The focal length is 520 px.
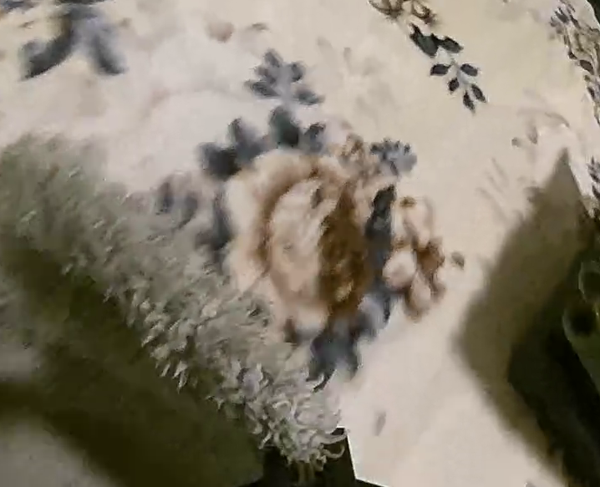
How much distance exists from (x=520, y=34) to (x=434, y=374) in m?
0.45

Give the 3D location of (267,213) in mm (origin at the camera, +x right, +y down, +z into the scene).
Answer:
(-20, -19, 325)

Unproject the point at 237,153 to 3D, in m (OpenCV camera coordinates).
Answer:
(-0.040, -0.059, 0.328)

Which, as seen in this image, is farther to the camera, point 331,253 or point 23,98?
point 331,253

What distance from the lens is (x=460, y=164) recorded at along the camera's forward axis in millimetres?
423

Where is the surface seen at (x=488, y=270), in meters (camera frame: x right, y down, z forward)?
(0.154, 0.019, 0.401)

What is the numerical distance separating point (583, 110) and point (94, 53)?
57.6 centimetres

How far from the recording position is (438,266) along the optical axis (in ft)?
1.24

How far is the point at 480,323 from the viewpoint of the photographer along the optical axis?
1.250 ft

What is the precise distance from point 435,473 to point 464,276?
0.15 m

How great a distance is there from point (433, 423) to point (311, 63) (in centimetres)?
28.3

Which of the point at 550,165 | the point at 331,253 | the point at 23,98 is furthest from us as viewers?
the point at 550,165

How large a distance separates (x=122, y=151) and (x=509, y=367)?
328 mm

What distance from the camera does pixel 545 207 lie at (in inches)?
18.32

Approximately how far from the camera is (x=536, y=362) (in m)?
0.39

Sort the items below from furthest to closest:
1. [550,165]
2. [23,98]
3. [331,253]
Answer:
[550,165] → [331,253] → [23,98]

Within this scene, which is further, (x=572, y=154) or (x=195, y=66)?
(x=572, y=154)

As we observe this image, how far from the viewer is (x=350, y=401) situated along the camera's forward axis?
31.1 centimetres

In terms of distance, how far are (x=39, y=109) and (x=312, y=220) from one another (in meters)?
0.19

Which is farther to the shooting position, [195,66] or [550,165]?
[550,165]

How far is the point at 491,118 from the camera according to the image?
0.47 m

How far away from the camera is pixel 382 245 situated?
1.176 feet

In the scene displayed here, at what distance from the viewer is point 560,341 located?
0.40m
